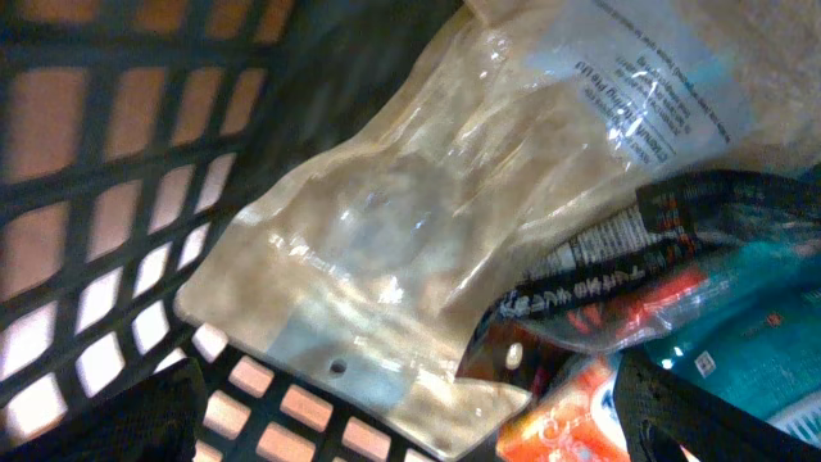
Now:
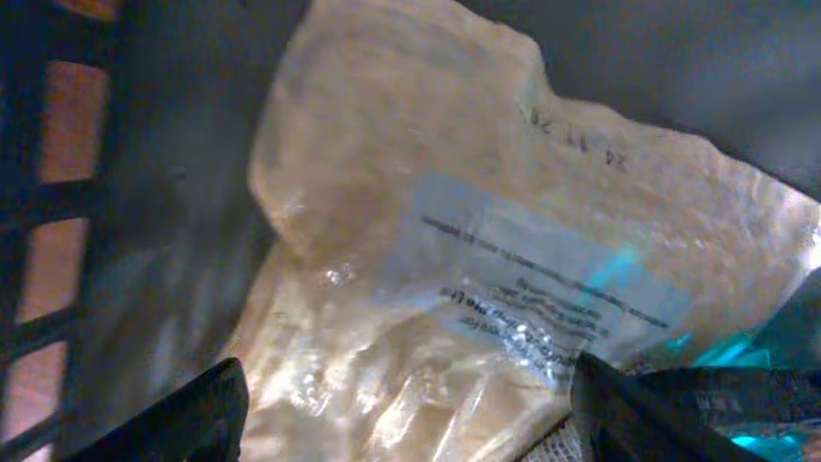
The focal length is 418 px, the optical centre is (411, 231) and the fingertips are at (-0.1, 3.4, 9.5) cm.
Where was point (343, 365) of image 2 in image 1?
[474, 125]
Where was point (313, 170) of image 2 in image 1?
out of view
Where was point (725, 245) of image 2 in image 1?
[797, 84]
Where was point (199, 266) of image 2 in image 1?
[362, 40]
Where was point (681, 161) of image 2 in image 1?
[789, 4]
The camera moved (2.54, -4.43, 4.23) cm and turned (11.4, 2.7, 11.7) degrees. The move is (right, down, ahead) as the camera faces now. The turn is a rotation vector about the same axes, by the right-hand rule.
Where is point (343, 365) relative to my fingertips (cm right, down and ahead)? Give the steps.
Match in image 1: (474, 125)
Lens distortion: small
Without the rotation = (474, 125) rotated by (-11.4, -2.7, -11.7) degrees = (439, 202)
Disparity in y = 202 − 365 = -163 px
Pixels from centre = 202 − 231 = -29 px
Depth = (focal length × move down − pixels from centre × move ahead) ÷ disparity = (418 × (-4.43) − (-29) × 4.23) ÷ (-163) = (-1851.74 − (-122.67)) ÷ (-163) = -1729.07 ÷ (-163) = 10.6 cm
Right of the camera = (x − centre x) × depth ÷ focal length = (343 − 411) × 10.6 ÷ 418 = -1.7 cm
Down from the camera = (y − centre y) × depth ÷ focal length = (365 − 231) × 10.6 ÷ 418 = 3.4 cm
From the fingertips = (right, down, depth) − fingertips = (-1.7, 3.4, 10.6) − (-0.1, 3.4, 9.5) = (-1.6, 0.0, 1.1) cm
Is that point where the fingertips would close? maybe
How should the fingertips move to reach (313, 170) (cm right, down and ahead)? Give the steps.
Match in image 1: out of view, so can't triangulate
Estimated depth ≈ 11.4 cm
Right of the camera = (x − centre x) × depth ÷ focal length = (313 − 411) × 11.4 ÷ 418 = -2.7 cm
Down from the camera = (y − centre y) × depth ÷ focal length = (170 − 231) × 11.4 ÷ 418 = -1.7 cm
From the fingertips = (right, down, depth) − fingertips = (-2.7, -1.7, 11.4) − (-0.1, 3.4, 9.5) = (-2.6, -5.1, 1.9) cm
Is that point where the fingertips would close? no
